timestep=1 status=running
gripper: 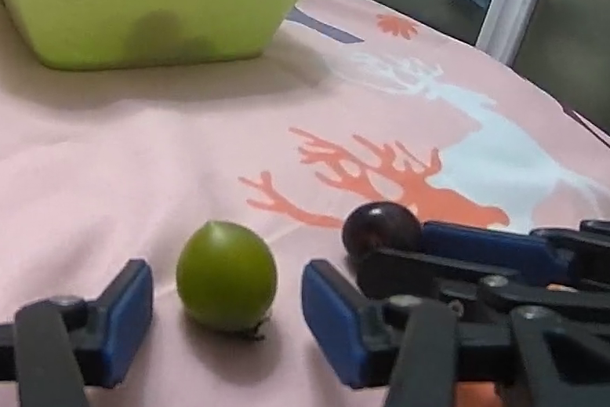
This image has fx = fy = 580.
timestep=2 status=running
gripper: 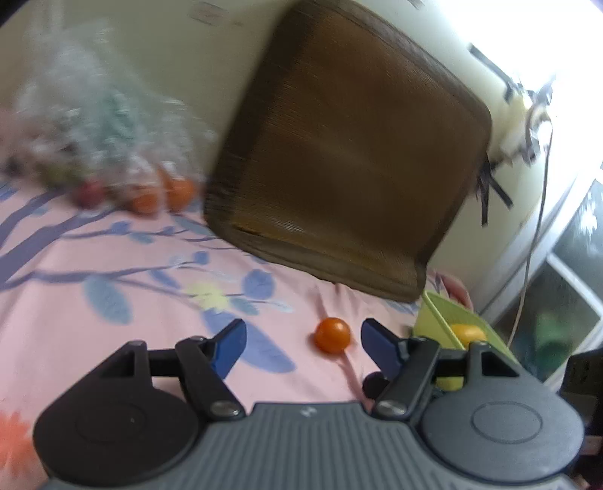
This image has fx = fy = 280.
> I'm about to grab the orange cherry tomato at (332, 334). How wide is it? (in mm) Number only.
31
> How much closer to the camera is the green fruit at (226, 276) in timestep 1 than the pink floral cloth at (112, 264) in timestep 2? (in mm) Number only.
22
